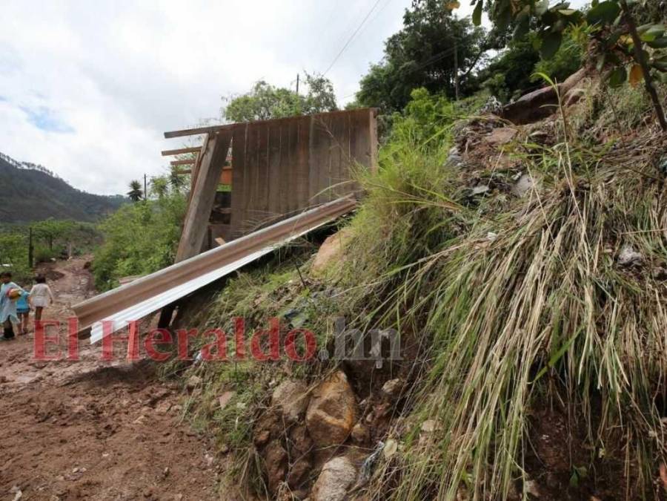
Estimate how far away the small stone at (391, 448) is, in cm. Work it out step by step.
Opposite edges: (389, 439), (389, 458)
True span: about 7.1 cm
Span in pixels = 458 - 439 = 19 px
Focal length: about 320 px
Distance from the camera = focal length * true span / span in pixels = 320 * 7.1 / 19 = 119.6 cm
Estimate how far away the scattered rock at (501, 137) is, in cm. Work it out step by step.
Opposite edges: (484, 138), (517, 133)
True span: about 25.5 cm
Span in pixels = sqrt((517 - 484)^2 + (138 - 133)^2) = 33 px
Distance from the camera = focal length * true span / span in pixels = 320 * 25.5 / 33 = 247.3 cm
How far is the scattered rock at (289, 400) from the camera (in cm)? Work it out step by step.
Opposite edges: (289, 379), (289, 421)
True span: about 21.2 cm
Span in pixels = 421 - 379 = 42 px
Distance from the camera = focal length * true span / span in pixels = 320 * 21.2 / 42 = 161.5 cm
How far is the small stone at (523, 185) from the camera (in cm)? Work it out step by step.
Opposite edges: (531, 175), (516, 195)
True span: about 13.3 cm
Span in pixels = sqrt((531 - 516)^2 + (195 - 175)^2) = 25 px
Distance from the camera = focal length * true span / span in pixels = 320 * 13.3 / 25 = 170.2 cm
